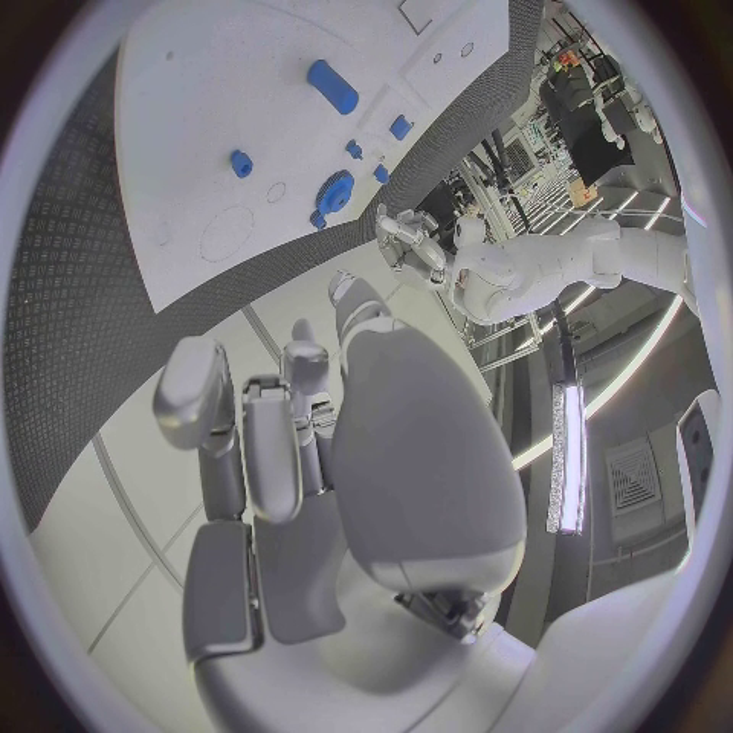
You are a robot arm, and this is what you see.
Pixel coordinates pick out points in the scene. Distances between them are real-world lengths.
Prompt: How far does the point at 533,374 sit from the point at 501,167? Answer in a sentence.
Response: The direct distance between the point at 501,167 and the point at 533,374 works out to 98.9 in.

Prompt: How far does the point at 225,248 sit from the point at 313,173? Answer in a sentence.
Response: The direct distance between the point at 313,173 and the point at 225,248 works out to 4.9 in.

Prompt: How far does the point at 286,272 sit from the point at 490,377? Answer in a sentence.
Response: The direct distance between the point at 490,377 and the point at 286,272 works out to 104.3 in.

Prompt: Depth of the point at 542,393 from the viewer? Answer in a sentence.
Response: The point at 542,393 has a depth from the camera of 77.1 in.

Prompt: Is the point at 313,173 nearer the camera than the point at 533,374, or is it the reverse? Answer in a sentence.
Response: Comparing the point at 313,173 with the point at 533,374, the nearer to the camera is the point at 313,173.

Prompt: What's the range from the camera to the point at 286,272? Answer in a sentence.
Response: From where the picture was taken, the point at 286,272 is about 15.6 in away.

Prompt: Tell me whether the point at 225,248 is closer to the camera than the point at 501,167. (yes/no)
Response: Yes

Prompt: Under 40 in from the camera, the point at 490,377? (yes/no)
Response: No

